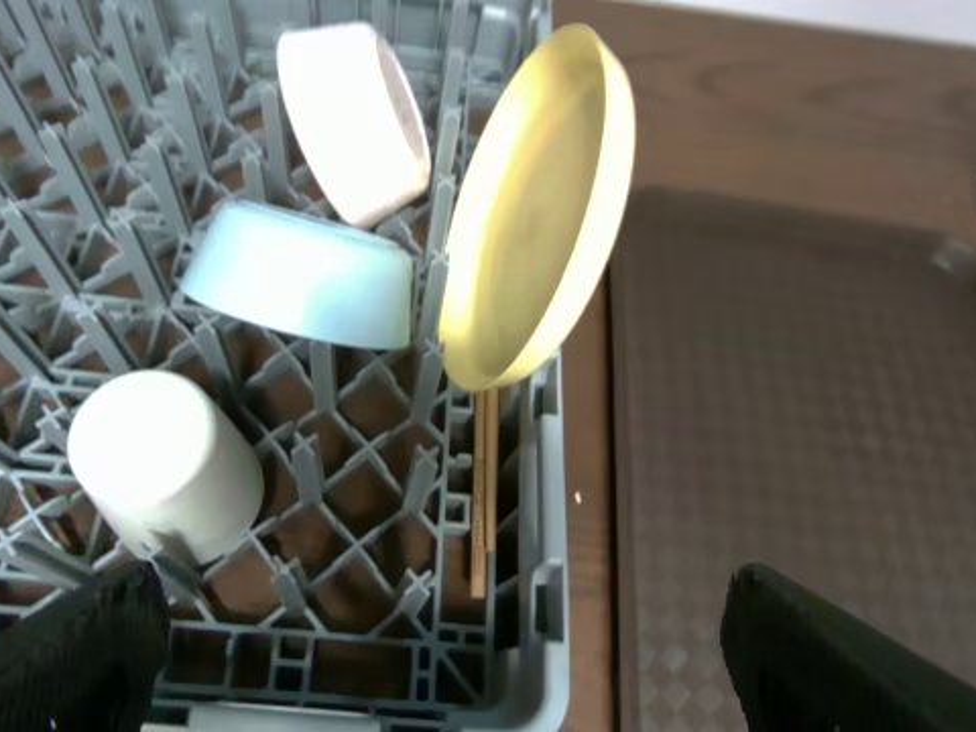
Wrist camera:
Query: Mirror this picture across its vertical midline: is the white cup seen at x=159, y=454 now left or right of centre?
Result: Right
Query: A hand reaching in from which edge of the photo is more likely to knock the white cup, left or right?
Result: Left
